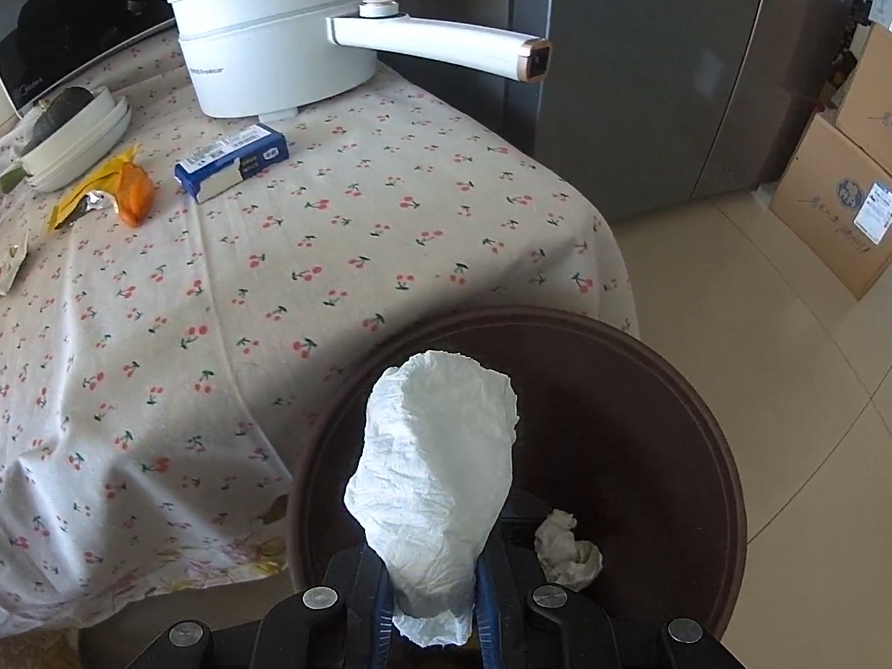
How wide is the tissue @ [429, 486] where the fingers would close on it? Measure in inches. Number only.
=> 1.4
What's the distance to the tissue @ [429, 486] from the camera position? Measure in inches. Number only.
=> 3.8
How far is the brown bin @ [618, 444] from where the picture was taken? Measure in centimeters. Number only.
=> 31.5
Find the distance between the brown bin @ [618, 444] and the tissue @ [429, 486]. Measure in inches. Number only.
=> 10.2
